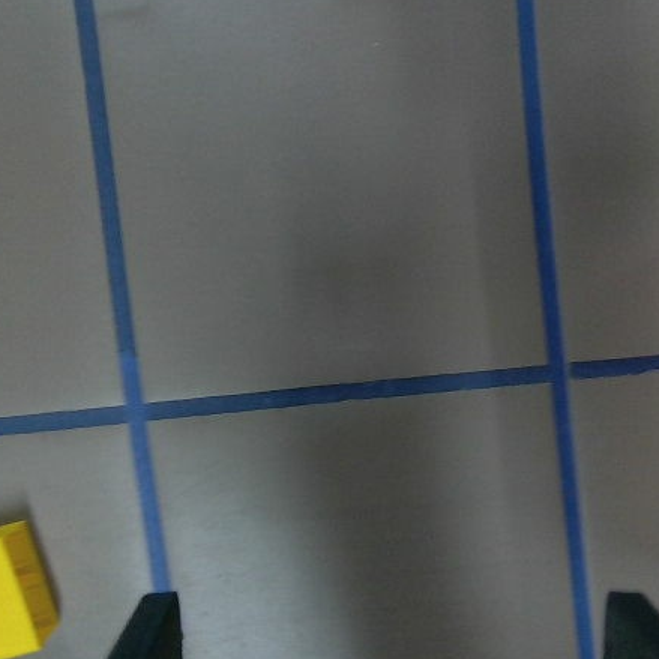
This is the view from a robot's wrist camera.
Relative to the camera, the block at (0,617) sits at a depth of 0.359 m.
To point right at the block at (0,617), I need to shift 0.191 m left and 0.101 m down.
